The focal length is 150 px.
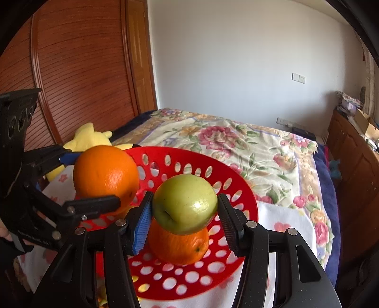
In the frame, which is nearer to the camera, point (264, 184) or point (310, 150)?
point (264, 184)

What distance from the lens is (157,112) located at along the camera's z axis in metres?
1.24

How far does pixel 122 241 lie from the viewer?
0.205 ft

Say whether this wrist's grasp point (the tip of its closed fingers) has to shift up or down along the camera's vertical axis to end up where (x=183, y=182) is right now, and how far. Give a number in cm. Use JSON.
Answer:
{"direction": "up", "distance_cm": 1.9}

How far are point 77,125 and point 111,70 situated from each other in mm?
451

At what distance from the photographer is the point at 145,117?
1159mm

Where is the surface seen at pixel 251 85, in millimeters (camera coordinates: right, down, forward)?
(779, -854, 1453)

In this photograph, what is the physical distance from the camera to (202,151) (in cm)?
83.6

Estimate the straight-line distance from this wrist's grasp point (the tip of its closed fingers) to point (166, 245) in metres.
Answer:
0.07

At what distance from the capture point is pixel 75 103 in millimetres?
649

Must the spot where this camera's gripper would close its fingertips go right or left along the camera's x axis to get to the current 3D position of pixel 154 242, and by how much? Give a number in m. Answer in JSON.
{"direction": "left", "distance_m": 0.039}

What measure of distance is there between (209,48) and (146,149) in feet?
5.73

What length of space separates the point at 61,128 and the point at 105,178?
32.72 inches

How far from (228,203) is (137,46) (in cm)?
211.7

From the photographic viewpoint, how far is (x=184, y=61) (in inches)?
63.79

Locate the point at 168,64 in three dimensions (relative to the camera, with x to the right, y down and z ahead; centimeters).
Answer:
(-23.3, -128.6, 172.9)

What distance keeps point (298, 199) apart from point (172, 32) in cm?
215.1

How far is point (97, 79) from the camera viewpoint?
73.1 centimetres

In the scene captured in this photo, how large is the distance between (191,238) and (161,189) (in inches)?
3.12

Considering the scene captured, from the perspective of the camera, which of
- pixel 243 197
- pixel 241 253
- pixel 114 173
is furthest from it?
pixel 243 197

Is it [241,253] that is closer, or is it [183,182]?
[241,253]

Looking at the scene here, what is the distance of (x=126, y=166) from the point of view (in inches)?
5.52

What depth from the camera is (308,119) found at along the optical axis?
50.76 inches

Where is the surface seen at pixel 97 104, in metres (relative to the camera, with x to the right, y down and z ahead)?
(-0.590, -0.350, 0.804)

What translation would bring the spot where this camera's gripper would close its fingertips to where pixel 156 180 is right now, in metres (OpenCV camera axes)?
(-0.055, 0.008, 0.140)

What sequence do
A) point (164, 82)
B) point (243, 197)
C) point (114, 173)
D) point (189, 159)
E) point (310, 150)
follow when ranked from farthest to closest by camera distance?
point (164, 82)
point (310, 150)
point (189, 159)
point (243, 197)
point (114, 173)

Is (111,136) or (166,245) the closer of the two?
(166,245)
